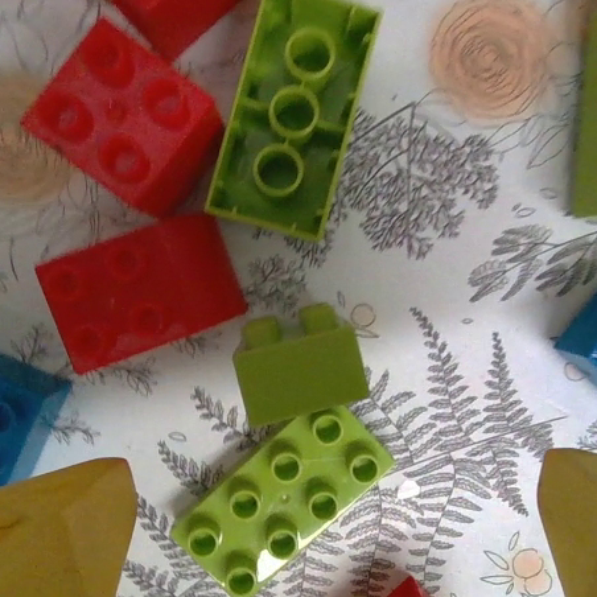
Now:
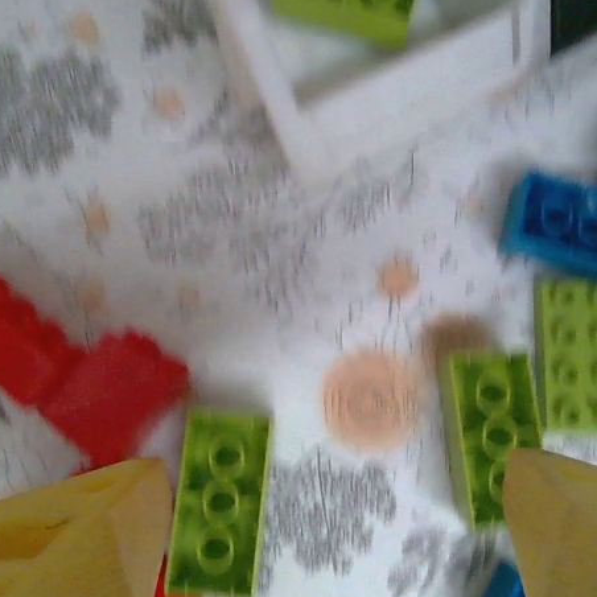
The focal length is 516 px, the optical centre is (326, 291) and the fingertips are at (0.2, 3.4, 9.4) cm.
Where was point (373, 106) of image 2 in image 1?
out of view
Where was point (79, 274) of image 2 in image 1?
out of view
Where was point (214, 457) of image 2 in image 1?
[293, 58]
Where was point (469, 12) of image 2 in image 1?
out of view
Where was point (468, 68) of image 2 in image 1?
out of view
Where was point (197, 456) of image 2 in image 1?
[263, 67]
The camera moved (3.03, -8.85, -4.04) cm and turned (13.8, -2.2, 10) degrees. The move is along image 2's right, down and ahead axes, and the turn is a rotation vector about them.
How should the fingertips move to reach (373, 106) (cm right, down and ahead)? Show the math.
In image 1: out of view, so can't triangulate
Depth by eye ≈ 19.7 cm
Right of the camera = (x − centre x) × depth / focal length = (373 − 326) × 19.7 / 516 = 1.8 cm
Down from the camera = (y − centre y) × depth / focal length = (106 − 291) × 19.7 / 516 = -7.1 cm
Offset = (right, down, depth) − fingertips = (1.8, -7.1, 19.7) − (0.2, 3.4, 9.4) = (1.6, -10.5, 10.3) cm
If I closed now, would that point be between the fingertips? no
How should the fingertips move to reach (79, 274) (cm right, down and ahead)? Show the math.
In image 1: out of view, so can't triangulate
Depth by eye ≈ 22.2 cm
Right of the camera = (x − centre x) × depth / focal length = (79 − 326) × 22.2 / 516 = -10.6 cm
Down from the camera = (y − centre y) × depth / focal length = (274 − 291) × 22.2 / 516 = -0.7 cm
Offset = (right, down, depth) − fingertips = (-10.6, -0.7, 22.2) − (0.2, 3.4, 9.4) = (-10.8, -4.1, 12.8) cm
If I closed now, would that point be between the fingertips? no
